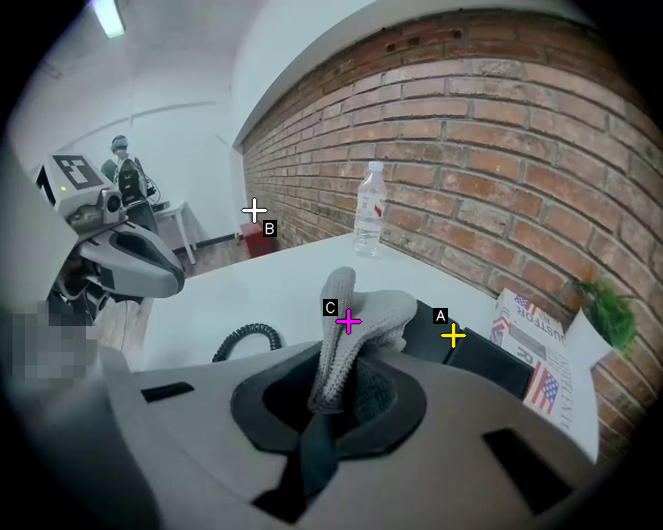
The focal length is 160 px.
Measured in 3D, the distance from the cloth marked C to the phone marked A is 8.2 centimetres.
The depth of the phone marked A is 9.4 centimetres.
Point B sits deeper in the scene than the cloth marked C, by 174.3 centimetres.
